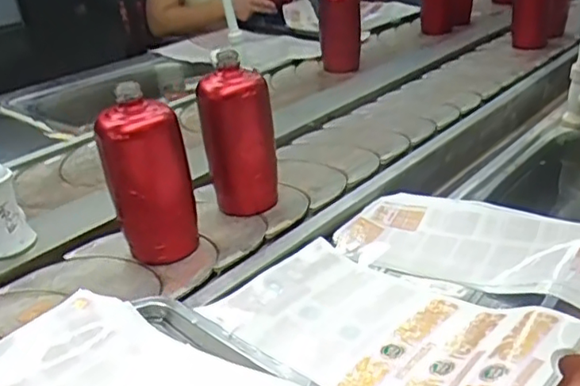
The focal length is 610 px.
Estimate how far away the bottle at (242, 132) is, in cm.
75.1
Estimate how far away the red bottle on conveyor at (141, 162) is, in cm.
65.0
